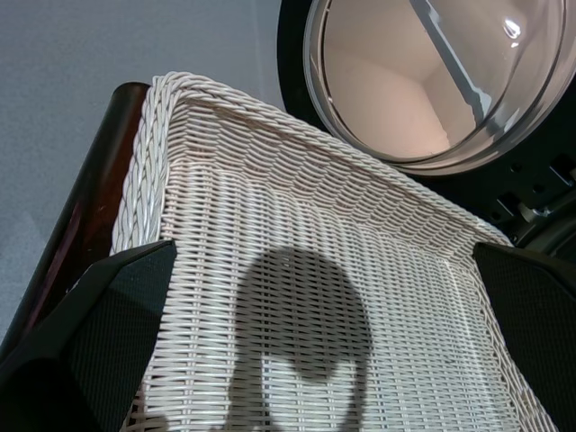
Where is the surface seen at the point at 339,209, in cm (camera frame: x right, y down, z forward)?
(5.2, -0.8, 35.7)

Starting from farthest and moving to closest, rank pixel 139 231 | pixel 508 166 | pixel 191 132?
pixel 508 166, pixel 191 132, pixel 139 231

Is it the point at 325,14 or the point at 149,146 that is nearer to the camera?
the point at 149,146

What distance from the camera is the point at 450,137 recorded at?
0.387 meters

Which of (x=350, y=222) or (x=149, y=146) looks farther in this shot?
(x=350, y=222)

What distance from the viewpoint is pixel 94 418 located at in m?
0.070

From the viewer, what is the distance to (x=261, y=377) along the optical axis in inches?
8.86

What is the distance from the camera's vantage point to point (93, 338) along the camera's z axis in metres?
0.071

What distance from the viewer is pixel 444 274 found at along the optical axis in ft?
1.351

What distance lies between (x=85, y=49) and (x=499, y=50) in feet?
2.357

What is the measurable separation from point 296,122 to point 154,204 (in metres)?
0.148

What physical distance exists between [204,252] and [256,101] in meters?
0.119

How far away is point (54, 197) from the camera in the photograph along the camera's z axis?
1.707 feet

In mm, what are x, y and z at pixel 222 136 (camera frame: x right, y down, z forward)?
(-51, -64, 278)

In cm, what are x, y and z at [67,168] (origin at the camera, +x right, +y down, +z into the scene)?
(-34.6, -7.7, 55.0)

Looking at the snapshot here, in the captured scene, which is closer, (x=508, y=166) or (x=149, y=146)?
(x=149, y=146)

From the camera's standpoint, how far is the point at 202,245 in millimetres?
251

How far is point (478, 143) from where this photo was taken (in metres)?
0.383

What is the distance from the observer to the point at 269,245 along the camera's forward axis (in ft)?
0.936

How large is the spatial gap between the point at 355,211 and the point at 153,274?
289mm

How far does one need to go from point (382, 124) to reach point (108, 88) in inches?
20.70

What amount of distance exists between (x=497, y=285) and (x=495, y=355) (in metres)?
0.355

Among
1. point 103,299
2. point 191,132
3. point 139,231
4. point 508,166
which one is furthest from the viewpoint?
point 508,166
